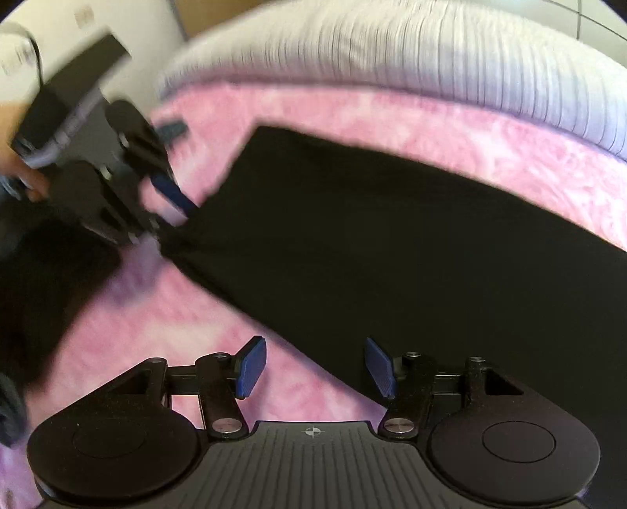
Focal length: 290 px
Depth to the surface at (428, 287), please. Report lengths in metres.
About 0.195 m
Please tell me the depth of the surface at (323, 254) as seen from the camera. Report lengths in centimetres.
About 22.5 cm
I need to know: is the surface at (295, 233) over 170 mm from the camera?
Yes
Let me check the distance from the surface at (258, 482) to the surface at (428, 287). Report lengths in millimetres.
About 182 mm
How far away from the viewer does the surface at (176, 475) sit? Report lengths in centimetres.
About 4.0 cm
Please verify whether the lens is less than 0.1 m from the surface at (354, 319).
No
